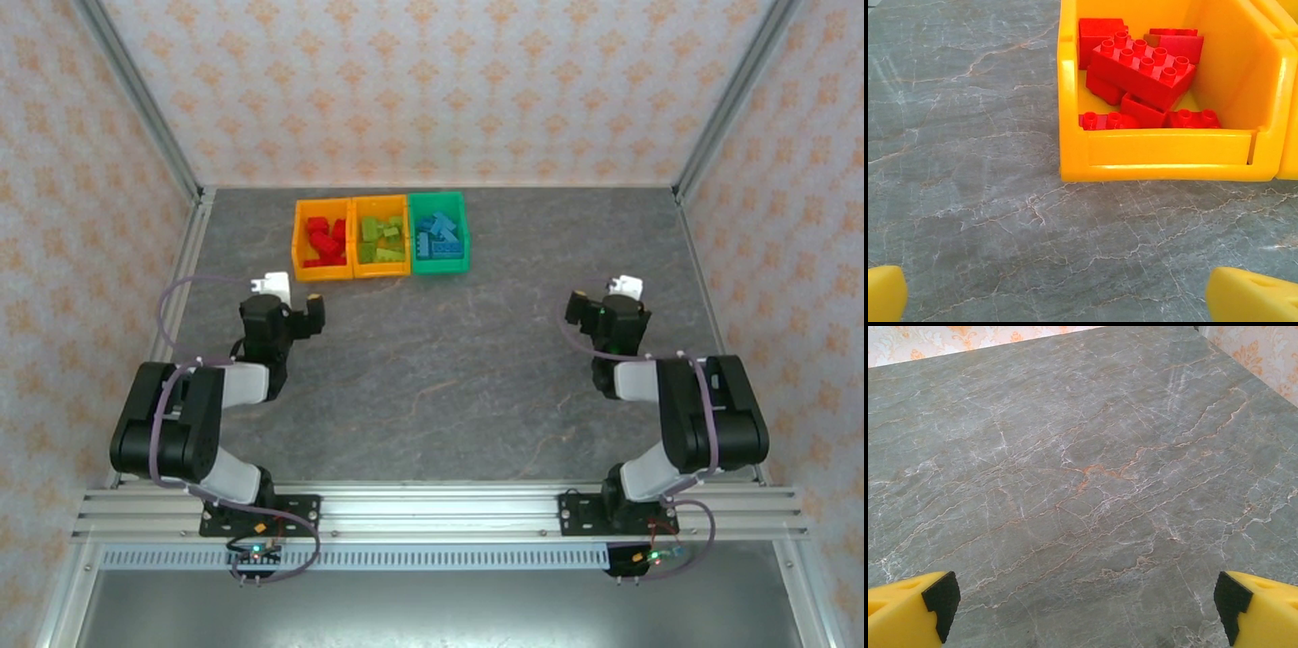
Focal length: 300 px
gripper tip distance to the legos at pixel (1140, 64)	16 cm
